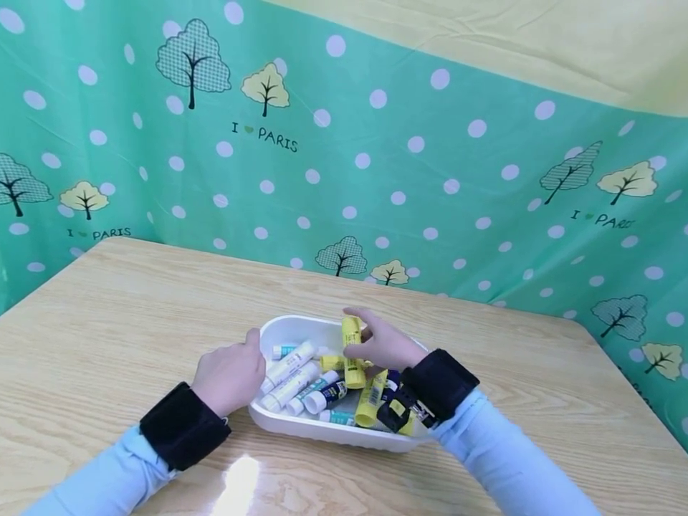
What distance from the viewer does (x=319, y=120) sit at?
508mm

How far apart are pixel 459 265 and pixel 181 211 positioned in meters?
0.543

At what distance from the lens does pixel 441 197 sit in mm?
585

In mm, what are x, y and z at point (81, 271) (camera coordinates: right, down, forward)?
(-439, 24, 540)

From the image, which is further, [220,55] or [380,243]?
[380,243]

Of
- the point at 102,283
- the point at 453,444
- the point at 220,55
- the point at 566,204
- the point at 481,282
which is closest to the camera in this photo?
the point at 453,444

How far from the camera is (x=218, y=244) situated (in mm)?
648

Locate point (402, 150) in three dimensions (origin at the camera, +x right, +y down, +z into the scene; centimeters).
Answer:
(9.4, -19.2, 54.5)

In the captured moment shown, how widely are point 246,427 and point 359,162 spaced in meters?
0.456

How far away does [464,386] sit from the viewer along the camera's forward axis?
0.313 meters

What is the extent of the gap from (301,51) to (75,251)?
582 mm

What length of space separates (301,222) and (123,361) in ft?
1.188

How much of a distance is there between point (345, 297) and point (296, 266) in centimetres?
12.4

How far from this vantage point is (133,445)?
0.881 ft

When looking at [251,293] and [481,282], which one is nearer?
[251,293]

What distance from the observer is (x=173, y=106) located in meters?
0.504

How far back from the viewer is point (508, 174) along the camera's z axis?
1.791ft

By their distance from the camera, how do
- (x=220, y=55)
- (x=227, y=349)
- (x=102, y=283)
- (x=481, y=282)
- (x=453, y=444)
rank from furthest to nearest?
(x=481, y=282) > (x=102, y=283) > (x=220, y=55) > (x=227, y=349) > (x=453, y=444)

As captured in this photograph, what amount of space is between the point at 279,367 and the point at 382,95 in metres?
0.453

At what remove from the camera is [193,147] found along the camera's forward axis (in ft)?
1.781

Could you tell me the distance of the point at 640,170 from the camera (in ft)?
1.804

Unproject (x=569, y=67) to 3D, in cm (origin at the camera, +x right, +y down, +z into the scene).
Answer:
(29.3, -27.5, 44.8)

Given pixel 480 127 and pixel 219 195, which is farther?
pixel 219 195
